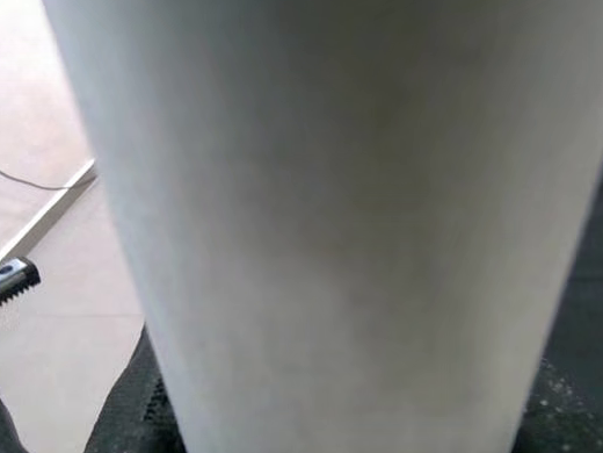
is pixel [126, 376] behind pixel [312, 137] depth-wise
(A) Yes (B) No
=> (A)
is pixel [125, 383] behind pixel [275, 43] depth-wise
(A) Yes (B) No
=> (A)
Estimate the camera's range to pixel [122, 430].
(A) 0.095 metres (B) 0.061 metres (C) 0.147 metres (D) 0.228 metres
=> (B)
